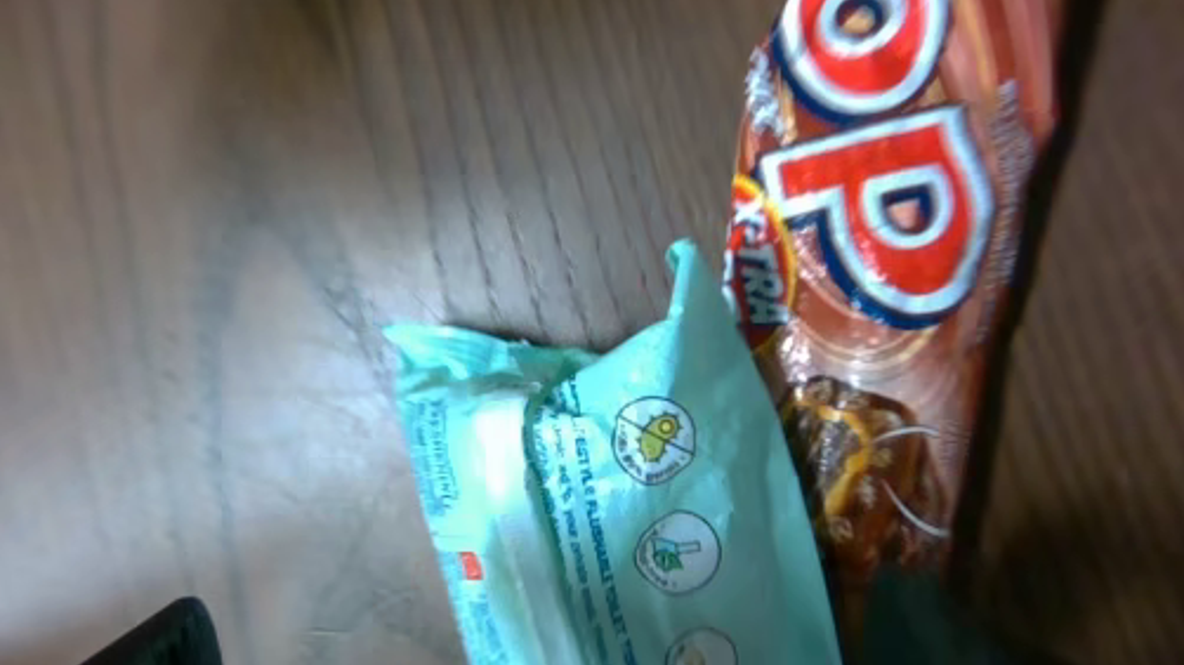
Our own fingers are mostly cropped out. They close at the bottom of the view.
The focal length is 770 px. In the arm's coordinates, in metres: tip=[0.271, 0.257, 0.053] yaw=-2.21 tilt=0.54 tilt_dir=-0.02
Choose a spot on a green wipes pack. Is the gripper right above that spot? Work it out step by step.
Green wipes pack: at (614, 512)
Where the gripper would land: (563, 600)
Gap right in the image ≈ 0.007 m
Gap up in the image ≈ 0.014 m
Image right, in the arm's axes = (cos(yaw), sin(yaw)) = (cos(-2.21), sin(-2.21)) = (-0.597, -0.803)
Image up, in the arm's axes = (-sin(yaw), cos(yaw)) = (0.803, -0.597)
Move = gap right × image right + gap up × image up = 0.007 × (-0.597, -0.803) + 0.014 × (0.803, -0.597) = (0.007, -0.014) m
Goal = tip + move = (0.271, 0.257) + (0.007, -0.014) = (0.278, 0.243) m
Distance to move = √(0.007² + (-0.014)²) = 0.016 m
Lined up (within 0.02 m)? 0.016 < 0.02, so yes
